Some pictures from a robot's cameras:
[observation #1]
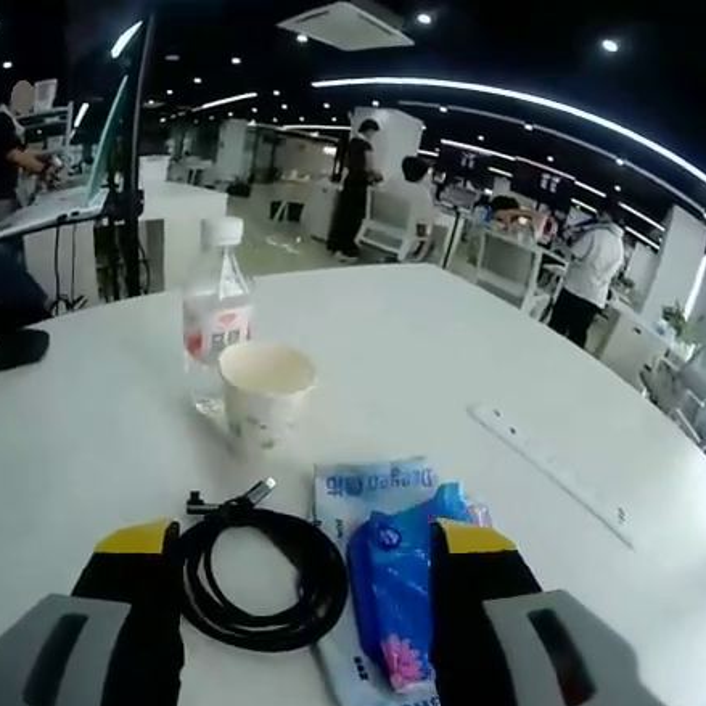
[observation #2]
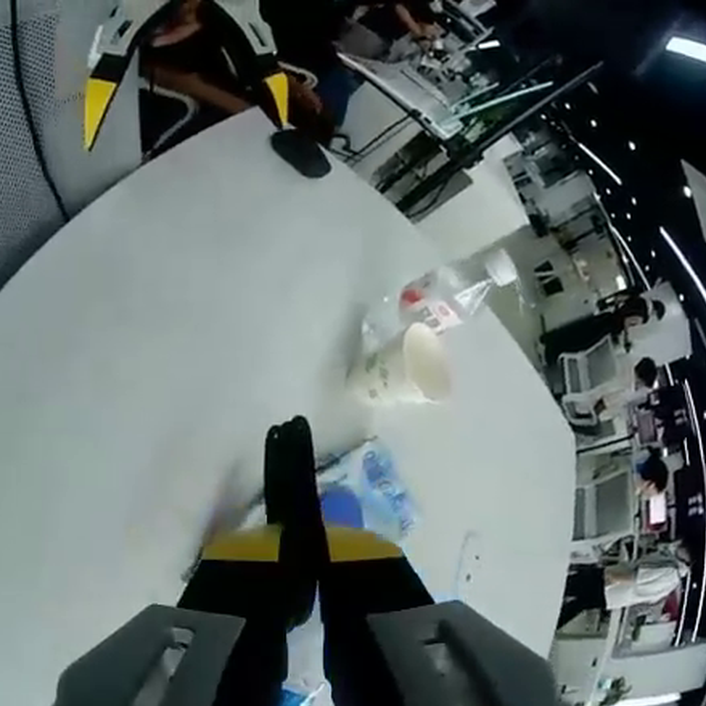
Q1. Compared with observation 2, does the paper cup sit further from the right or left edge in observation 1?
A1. right

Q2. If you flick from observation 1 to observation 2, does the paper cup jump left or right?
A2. right

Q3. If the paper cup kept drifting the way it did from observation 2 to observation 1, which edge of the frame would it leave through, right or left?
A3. left

